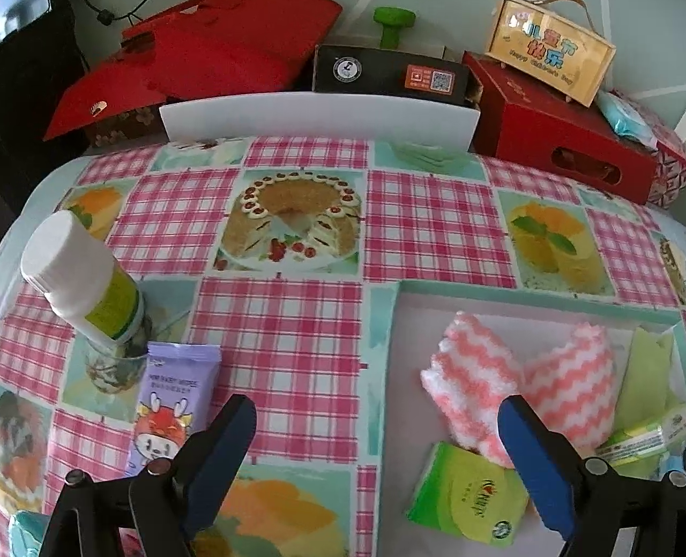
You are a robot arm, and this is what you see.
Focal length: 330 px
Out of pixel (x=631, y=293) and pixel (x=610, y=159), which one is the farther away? Pixel (x=610, y=159)
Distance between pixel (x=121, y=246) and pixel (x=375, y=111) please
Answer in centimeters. 30.1 cm
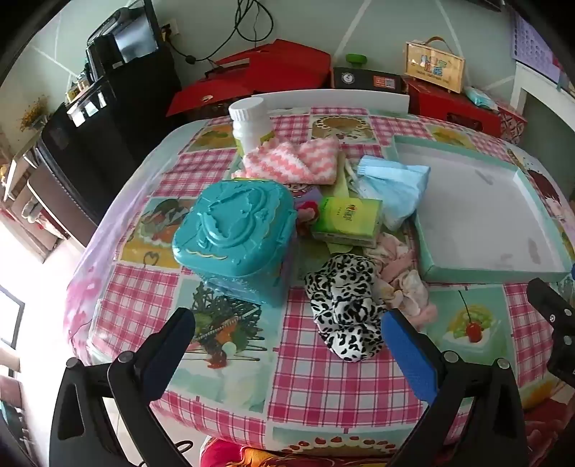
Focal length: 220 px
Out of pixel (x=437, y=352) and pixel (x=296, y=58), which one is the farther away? Pixel (x=296, y=58)
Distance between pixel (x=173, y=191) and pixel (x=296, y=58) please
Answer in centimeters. 48.4 cm
